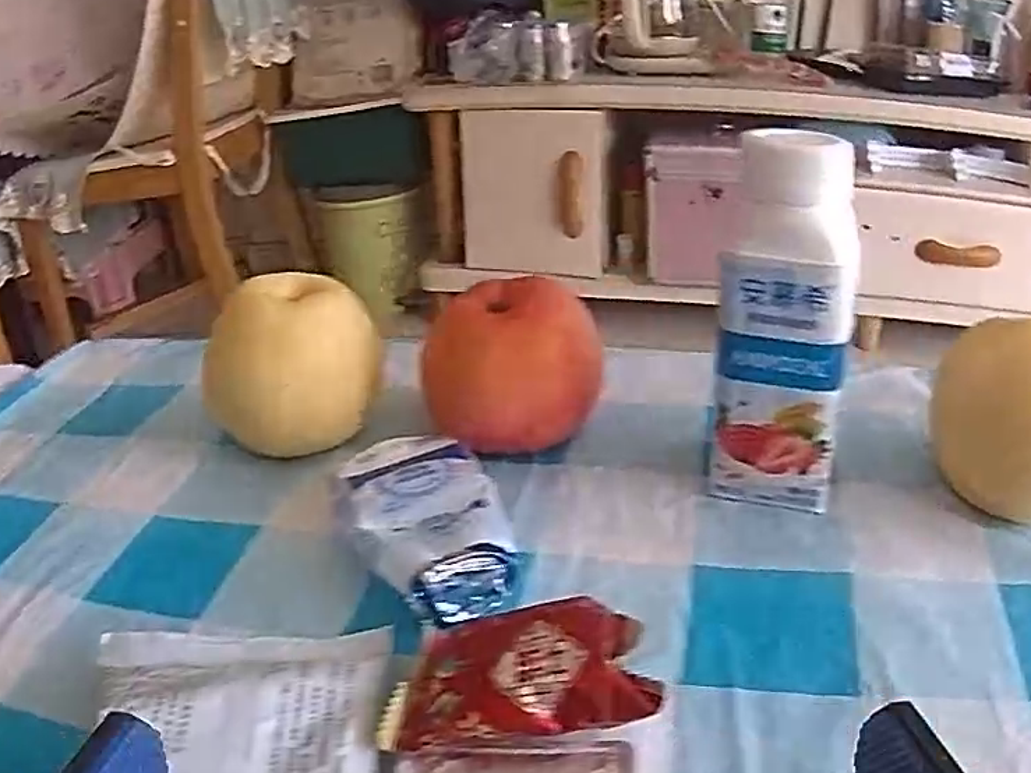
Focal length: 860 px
Measured across, the red apple located at column 515, row 357 comes to 73 millimeters.
Of the two, the red apple located at column 515, row 357 and the small red wrapper, the one nearest the camera is the small red wrapper.
The distance between the lens and the pink bin located at column 687, row 169 is 1267 millimeters.
